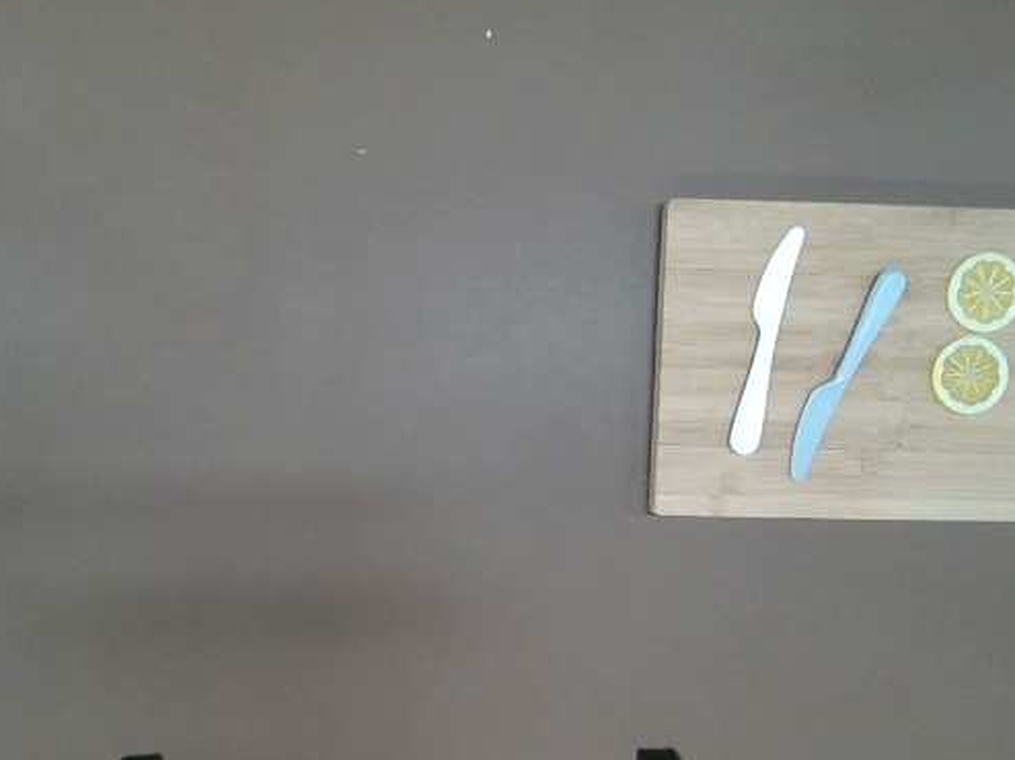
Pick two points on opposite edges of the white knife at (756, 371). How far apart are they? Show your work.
True size ≈ 16.6 cm
Edge pixels: (739, 452), (786, 235)
Size in pixels = √((786 − 739)² + (452 − 235)²) = 222 px
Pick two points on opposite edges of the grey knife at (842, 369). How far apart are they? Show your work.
True size ≈ 16.5 cm
Edge pixels: (791, 466), (895, 270)
Size in pixels = √((895 − 791)² + (466 − 270)²) = 222 px
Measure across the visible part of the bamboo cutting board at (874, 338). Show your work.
True size ≈ 23.7 cm
Edge pixels: (868, 519), (879, 207)
Size in pixels = √((879 − 868)² + (519 − 207)²) = 312 px
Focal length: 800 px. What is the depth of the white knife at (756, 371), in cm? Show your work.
Distance = focal length × true size / size in pixels = 800 × 16.6 / 222 = 59.8 cm
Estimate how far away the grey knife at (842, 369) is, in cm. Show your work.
Distance = focal length × true size / size in pixels = 800 × 16.5 / 222 = 59.5 cm
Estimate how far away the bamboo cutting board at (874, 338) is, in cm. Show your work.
Distance = focal length × true size / size in pixels = 800 × 23.7 / 312 = 60.8 cm
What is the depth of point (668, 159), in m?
0.597
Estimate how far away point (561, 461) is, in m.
0.619
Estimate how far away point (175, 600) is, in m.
0.623
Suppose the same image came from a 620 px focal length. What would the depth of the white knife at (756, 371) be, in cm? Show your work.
Distance = focal length × true size / size in pixels = 620 × 16.6 / 222 = 46.4 cm
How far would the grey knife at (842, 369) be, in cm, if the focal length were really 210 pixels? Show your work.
Distance = focal length × true size / size in pixels = 210 × 16.5 / 222 = 15.6 cm
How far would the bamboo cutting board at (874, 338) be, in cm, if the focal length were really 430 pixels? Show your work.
Distance = focal length × true size / size in pixels = 430 × 23.7 / 312 = 32.7 cm
